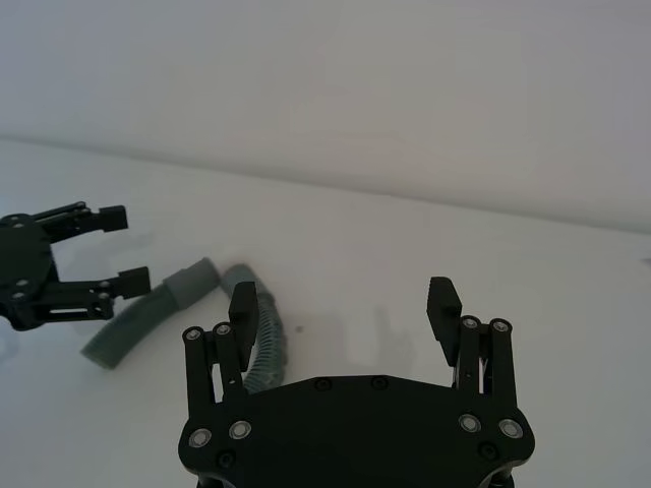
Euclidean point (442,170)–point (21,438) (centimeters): 38.2
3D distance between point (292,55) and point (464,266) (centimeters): 23.1
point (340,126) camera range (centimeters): 37.6
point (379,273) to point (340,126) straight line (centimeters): 14.5
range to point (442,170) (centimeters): 37.6
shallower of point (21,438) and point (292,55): point (21,438)
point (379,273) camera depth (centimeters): 33.3
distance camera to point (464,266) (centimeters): 33.3
